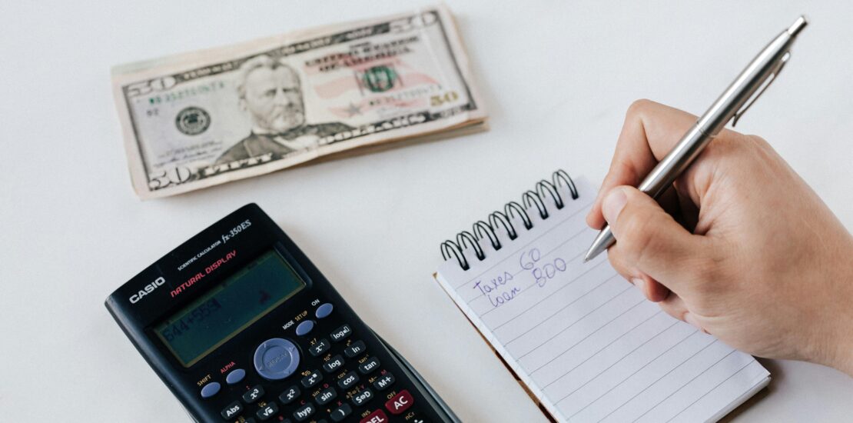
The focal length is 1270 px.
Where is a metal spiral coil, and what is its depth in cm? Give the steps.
Location: (508, 217)
Edge pixels: (444, 258), (571, 179)
Apparent size = √((571 - 444)² + (258 - 179)²) = 150 px
True size ≈ 6.4 cm
Depth = focal length · true size / apparent size = 1270 · 6.4 / 150 = 54.2 cm
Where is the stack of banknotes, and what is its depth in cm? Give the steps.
Location: (292, 98)
Edge pixels: (125, 134), (466, 64)
Apparent size = √((466 - 125)² + (134 - 64)²) = 348 px
True size ≈ 16.5 cm
Depth = focal length · true size / apparent size = 1270 · 16.5 / 348 = 60.2 cm
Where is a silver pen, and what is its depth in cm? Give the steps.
Location: (713, 121)
Edge pixels: (583, 261), (807, 21)
Apparent size = √((807 - 583)² + (261 - 21)²) = 328 px
True size ≈ 12.3 cm
Depth = focal length · true size / apparent size = 1270 · 12.3 / 328 = 47.6 cm
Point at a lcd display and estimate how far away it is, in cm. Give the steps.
Location: (229, 308)
Edge pixels: (169, 348), (292, 268)
Apparent size = √((292 - 169)² + (348 - 268)²) = 147 px
True size ≈ 6.0 cm
Depth = focal length · true size / apparent size = 1270 · 6.0 / 147 = 51.8 cm
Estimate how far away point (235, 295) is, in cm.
52.7
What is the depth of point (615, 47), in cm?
61.2
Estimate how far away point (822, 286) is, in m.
0.494
